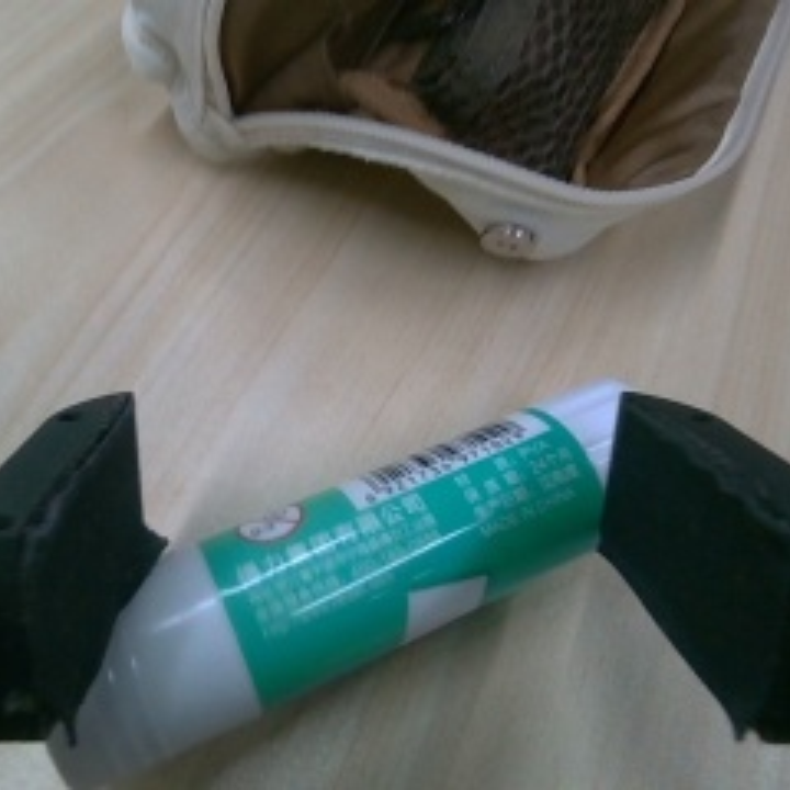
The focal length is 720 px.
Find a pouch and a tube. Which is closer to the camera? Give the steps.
Pouch: at (561, 110), depth: about 14.2 cm
Tube: at (264, 607), depth: about 9.8 cm
Comparison: 9.8 < 14.2
Closer: tube
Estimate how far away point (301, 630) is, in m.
0.098
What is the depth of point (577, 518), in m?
0.094
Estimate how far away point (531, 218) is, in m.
0.134
